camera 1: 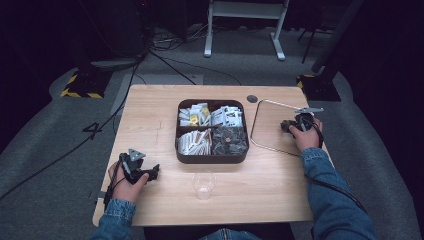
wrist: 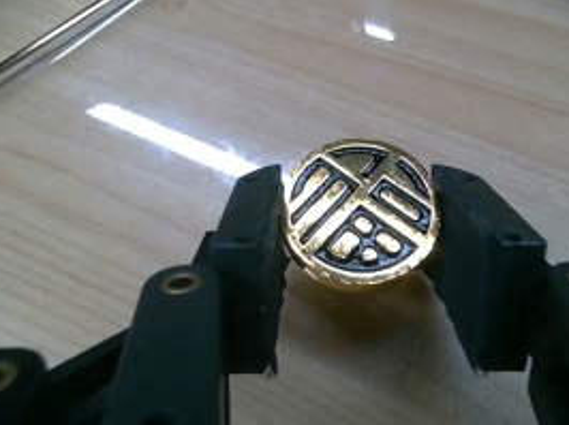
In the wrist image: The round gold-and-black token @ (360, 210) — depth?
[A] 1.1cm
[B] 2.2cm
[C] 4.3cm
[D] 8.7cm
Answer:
D
